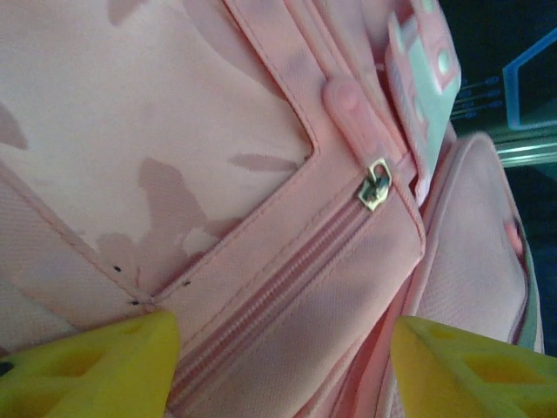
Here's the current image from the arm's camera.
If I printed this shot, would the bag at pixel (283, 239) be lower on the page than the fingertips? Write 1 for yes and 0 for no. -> 0
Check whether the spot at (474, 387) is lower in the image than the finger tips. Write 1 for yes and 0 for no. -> 1
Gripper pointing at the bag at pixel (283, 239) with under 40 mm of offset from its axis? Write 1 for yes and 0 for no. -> 1
